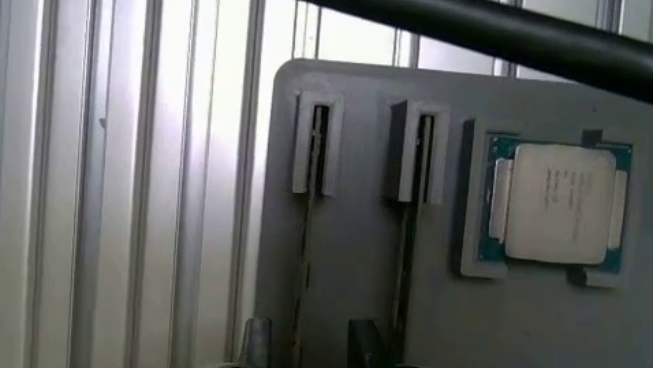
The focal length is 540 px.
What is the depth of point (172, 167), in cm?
21.2
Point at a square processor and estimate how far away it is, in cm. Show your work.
Position in the image: (553, 204)
Edge pixels: (485, 196), (624, 208)
Apparent span = √((624 − 485)² + (208 − 196)²) = 140 px
Physical span ≈ 5.1 cm
Distance from the camera = focal length × physical span / apparent span = 540 × 5.1 / 140 = 19.7 cm
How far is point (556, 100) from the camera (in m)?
0.204
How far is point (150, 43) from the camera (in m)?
0.211
